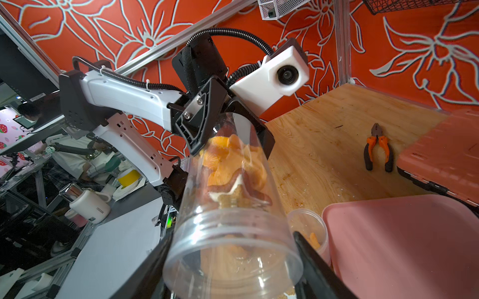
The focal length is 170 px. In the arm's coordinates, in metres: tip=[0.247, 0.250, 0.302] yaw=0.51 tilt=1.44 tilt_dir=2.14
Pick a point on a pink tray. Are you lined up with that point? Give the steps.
Pink tray: at (405, 243)
Going straight down, the gripper lands at: (235, 241)
Offset right in the image ≈ 0.193 m
Offset up in the image ≈ 0.098 m
Image right, in the arm's axes = (cos(yaw), sin(yaw)) = (cos(0.51), sin(0.51)) = (0.873, 0.488)
Image up, in the arm's axes = (-sin(yaw), cos(yaw)) = (-0.488, 0.873)
Move = offset right × image right + offset up × image up = 0.193 × (0.873, 0.488) + 0.098 × (-0.488, 0.873) = (0.121, 0.180) m
Target = tip + move = (0.247, 0.250) + (0.121, 0.180) = (0.368, 0.430) m
Distance to move = √(0.121² + 0.180²) = 0.217 m
Lined up (within 0.02 m)? 0.217 ≥ 0.02, so no
